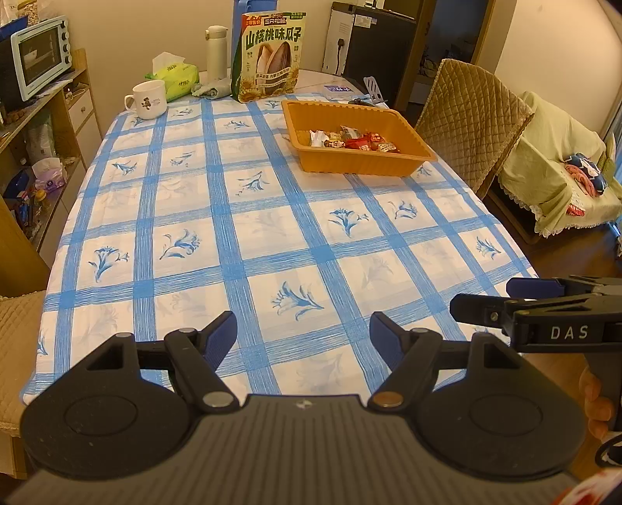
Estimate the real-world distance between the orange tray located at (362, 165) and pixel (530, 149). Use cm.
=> 180.9 cm
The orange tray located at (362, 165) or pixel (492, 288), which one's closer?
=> Pixel (492, 288)
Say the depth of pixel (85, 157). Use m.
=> 1.054 m
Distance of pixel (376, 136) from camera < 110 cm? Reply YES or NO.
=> YES
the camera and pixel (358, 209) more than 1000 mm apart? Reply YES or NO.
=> NO
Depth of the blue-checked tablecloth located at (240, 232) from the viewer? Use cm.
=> 39.5 cm
